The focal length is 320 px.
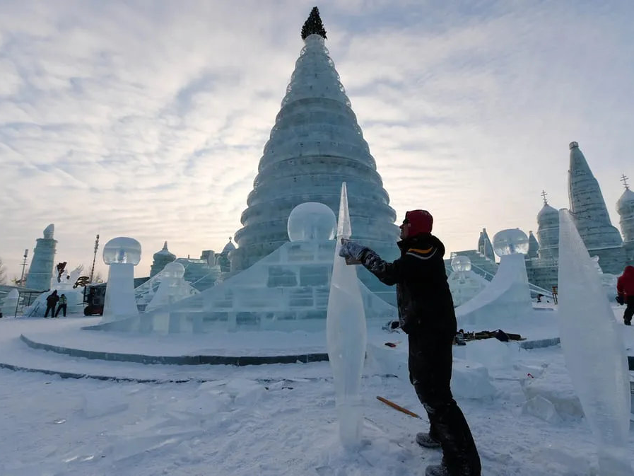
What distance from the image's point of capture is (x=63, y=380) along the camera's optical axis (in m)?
4.11

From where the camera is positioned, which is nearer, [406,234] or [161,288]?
[406,234]

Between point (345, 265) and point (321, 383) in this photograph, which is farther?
point (321, 383)

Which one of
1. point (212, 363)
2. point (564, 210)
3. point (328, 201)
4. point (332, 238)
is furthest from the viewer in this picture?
point (328, 201)

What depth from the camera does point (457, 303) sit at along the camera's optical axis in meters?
12.1

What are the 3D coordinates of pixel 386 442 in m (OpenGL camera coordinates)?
(0.50, -1.47, -2.27)

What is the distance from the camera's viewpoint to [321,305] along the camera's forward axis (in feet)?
22.8

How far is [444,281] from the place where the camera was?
2.20 meters

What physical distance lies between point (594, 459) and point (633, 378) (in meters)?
1.32

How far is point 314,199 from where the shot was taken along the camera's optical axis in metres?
10.9

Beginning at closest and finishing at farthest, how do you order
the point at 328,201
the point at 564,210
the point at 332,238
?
1. the point at 564,210
2. the point at 332,238
3. the point at 328,201

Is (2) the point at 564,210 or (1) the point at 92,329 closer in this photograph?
(2) the point at 564,210

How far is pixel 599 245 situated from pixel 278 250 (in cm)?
3180

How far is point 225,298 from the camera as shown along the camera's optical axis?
690 centimetres

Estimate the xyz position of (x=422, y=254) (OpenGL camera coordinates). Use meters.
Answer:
(0.71, -0.11, -2.12)

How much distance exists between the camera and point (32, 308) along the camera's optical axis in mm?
16390

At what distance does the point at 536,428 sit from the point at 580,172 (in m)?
36.4

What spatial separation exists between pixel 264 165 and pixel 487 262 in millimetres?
15342

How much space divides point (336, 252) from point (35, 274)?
142 feet

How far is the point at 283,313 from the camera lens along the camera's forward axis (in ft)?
22.5

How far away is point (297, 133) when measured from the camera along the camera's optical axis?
40.9 feet

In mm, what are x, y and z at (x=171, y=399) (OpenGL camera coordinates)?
(-1459, -1618, -3237)

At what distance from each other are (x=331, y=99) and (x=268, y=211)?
221 inches
